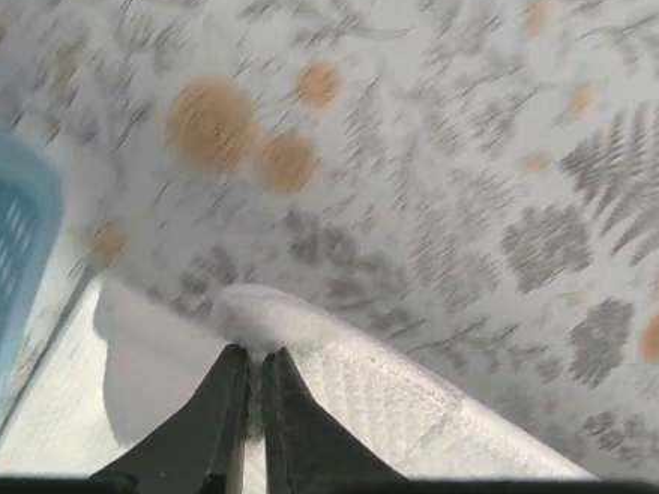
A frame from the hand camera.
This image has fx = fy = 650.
Q1. Pixel (407, 254) is how far from the camera? I need it in inches. No need to be exact.
A1. 14

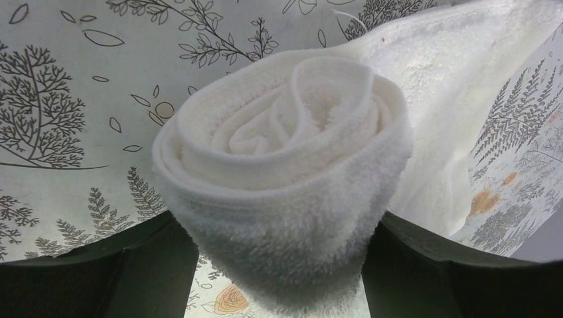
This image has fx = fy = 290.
Q2. Pixel (299, 263) is how far from the camera? I need it in inches. No need to be exact.
A2. 3

